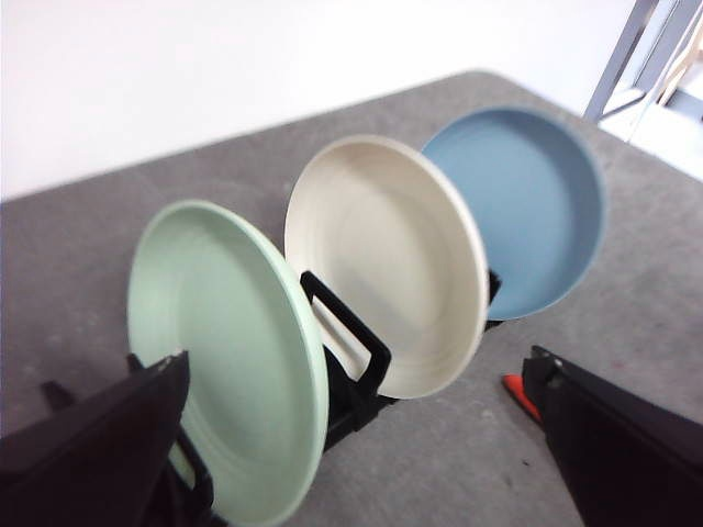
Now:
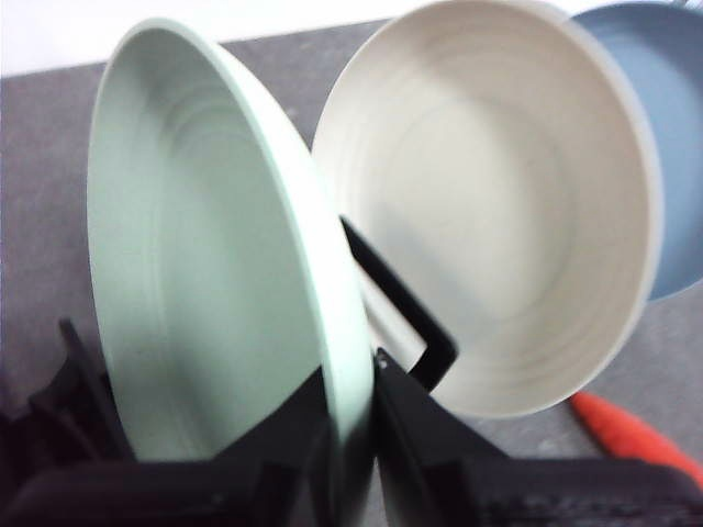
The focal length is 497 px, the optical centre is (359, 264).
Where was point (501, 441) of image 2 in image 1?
[451, 413]
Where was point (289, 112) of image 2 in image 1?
[286, 187]
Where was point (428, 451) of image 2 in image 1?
on the gripper
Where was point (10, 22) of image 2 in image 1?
[76, 141]
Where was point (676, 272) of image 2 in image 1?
[557, 284]
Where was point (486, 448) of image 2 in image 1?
on the gripper
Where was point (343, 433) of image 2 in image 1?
moved
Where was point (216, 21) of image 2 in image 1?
[226, 122]
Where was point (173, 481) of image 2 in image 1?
on the gripper
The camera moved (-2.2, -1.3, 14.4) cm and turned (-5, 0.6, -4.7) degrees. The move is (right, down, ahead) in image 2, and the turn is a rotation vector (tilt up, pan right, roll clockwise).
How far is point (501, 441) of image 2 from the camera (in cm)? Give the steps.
In image 1: (451, 413)
Lens distortion: small
With the camera's turn undone = (451, 413) rotated by (5, -0.6, 4.7) degrees = (433, 373)
Parallax in x = 433 - 501 = -68 px
Pixels from centre = 433 - 359 = 74 px
Depth = (focal length * move right - pixels from centre * move ahead) / parallax = (497 * (-2.2) - 74 * 14.4) / (-68) = (-1093.4 - 1065.6) / (-68) = -2159 / (-68) = 31.8 cm
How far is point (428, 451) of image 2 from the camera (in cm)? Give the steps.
In image 1: it moves with the camera, so can't triangulate
Estimated depth: about 8.2 cm
